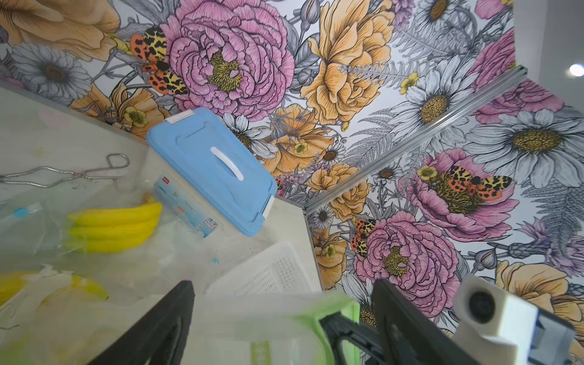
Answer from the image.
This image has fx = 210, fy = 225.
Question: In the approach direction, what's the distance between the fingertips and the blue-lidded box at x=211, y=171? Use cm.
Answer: 38.7

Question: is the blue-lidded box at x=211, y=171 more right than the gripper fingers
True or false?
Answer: False.

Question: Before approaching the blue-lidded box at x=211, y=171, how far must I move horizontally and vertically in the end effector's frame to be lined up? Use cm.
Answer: 18.0 left / 12.5 down

